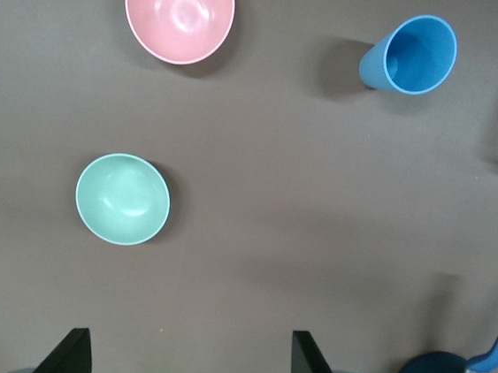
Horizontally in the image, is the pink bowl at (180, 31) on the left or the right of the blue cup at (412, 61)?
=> left
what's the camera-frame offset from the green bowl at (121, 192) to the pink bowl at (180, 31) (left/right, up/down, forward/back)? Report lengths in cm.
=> right 10.0 / up 21.6 / back 6.9
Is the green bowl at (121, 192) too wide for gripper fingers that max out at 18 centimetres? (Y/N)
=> N
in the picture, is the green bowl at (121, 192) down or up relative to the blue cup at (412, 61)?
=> down
